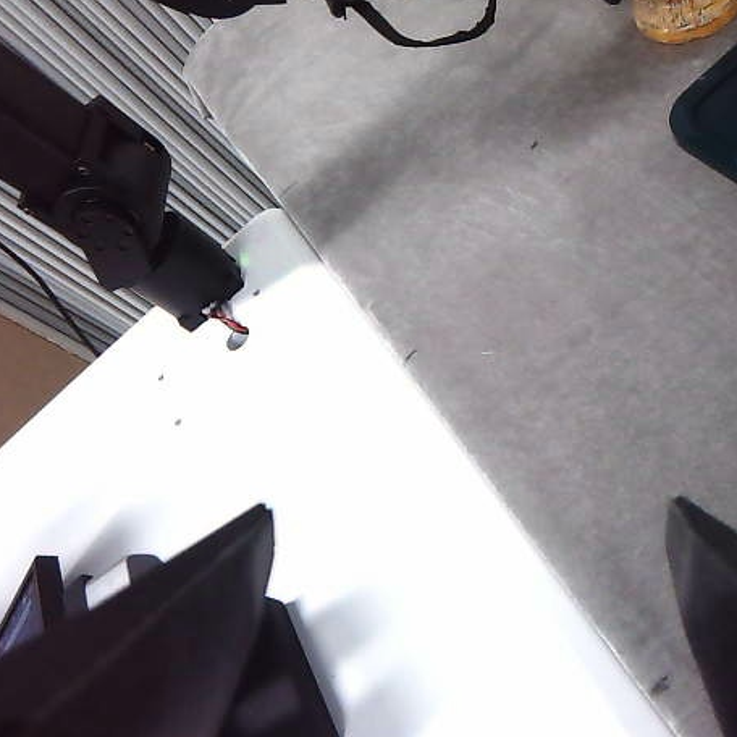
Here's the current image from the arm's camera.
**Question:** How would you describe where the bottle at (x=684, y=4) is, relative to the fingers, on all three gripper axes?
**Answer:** Go 12.1 centimetres right, 10.4 centimetres up and 34.8 centimetres forward.

